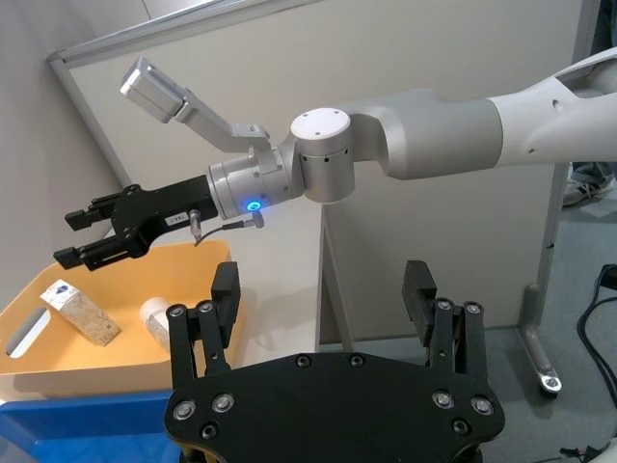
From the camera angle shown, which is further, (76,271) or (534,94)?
(76,271)

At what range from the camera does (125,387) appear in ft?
1.342

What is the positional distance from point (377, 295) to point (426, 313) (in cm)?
109.1

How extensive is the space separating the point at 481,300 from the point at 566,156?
956mm

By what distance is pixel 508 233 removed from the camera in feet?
3.445

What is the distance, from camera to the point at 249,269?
2.251 ft

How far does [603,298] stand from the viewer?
1404mm

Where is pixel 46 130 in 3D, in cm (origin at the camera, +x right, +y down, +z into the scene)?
(-52.1, -20.2, 75.0)

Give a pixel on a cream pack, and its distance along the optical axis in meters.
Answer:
(81, 313), 0.530 meters

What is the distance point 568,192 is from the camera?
185.4cm

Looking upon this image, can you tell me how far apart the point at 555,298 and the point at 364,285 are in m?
0.822

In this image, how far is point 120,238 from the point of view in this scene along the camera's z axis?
33.3 centimetres

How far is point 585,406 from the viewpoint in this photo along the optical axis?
1.098 meters

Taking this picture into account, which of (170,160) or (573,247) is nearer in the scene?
(170,160)

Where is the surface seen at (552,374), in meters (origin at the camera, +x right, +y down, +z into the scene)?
(0.737, 0.429, 1.127)

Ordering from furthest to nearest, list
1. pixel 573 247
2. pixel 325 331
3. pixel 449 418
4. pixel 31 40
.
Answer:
pixel 573 247 → pixel 325 331 → pixel 31 40 → pixel 449 418

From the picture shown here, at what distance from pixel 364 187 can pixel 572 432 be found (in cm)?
90.2

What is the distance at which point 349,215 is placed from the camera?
102.2 centimetres
